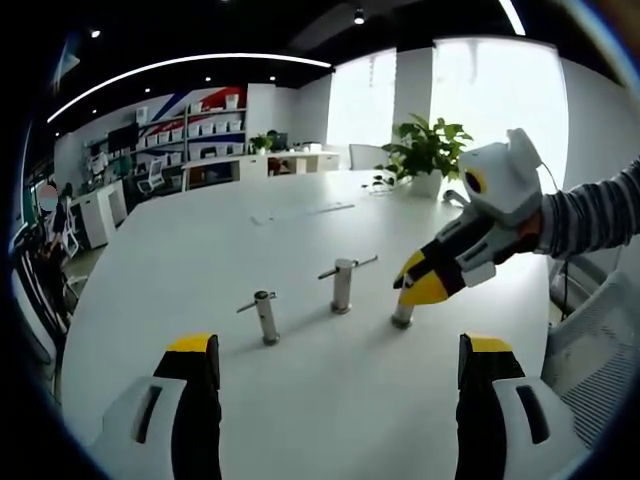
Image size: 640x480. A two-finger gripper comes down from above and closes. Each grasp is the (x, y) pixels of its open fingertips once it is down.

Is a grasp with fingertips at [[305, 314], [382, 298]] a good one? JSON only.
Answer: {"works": false, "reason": "misses"}

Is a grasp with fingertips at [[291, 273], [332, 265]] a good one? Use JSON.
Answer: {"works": false, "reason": "misses"}

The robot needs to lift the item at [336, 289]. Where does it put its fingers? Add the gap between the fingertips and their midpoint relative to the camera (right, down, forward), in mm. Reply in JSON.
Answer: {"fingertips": [[326, 279], [360, 289]], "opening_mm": 42, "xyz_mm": [11, 45, 235]}

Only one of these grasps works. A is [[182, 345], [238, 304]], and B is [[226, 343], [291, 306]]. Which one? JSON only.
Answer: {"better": "B", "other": "misses"}

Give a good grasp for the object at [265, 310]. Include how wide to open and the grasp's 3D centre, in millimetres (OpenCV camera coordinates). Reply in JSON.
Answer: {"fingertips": [[229, 319], [288, 319]], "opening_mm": 58, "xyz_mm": [-70, 71, 180]}

